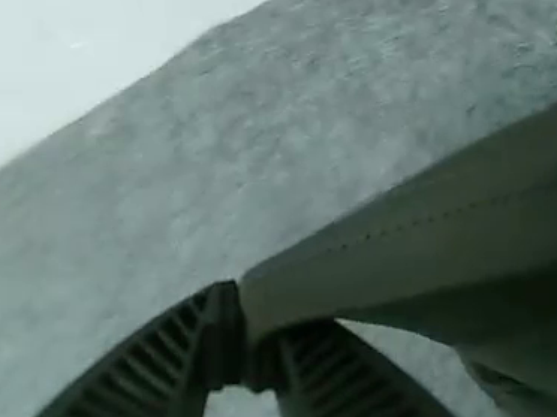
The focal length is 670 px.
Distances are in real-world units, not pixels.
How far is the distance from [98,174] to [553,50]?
22.8cm

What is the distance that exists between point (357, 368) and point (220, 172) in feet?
0.72

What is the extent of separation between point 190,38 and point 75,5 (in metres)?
0.06

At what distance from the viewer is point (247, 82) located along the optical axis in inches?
12.94

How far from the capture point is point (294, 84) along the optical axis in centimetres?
31.4

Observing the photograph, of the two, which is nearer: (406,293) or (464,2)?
(406,293)

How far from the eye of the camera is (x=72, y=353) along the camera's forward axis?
32.3 centimetres

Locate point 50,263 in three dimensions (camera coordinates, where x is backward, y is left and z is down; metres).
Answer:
(-0.350, 0.117, 0.028)

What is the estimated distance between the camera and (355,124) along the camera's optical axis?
29.1 cm

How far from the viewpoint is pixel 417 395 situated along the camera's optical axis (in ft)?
0.32

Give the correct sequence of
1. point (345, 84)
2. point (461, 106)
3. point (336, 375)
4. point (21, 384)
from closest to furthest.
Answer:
1. point (336, 375)
2. point (461, 106)
3. point (345, 84)
4. point (21, 384)

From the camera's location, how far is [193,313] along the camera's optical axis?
122mm

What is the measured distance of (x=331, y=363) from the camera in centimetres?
10.8

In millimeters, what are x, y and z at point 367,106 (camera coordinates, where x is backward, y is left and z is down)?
(-291, -39, -44)

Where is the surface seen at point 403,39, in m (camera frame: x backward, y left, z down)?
(-0.294, -0.055, -0.074)

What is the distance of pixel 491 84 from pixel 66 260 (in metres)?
0.22

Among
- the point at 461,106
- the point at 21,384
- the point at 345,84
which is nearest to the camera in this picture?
the point at 461,106

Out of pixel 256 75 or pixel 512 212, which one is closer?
pixel 512 212

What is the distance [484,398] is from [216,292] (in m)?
0.14

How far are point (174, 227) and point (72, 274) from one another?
0.205ft

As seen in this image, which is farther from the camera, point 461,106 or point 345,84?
point 345,84

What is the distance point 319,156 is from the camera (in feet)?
0.96

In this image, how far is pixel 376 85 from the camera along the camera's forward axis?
29.3cm
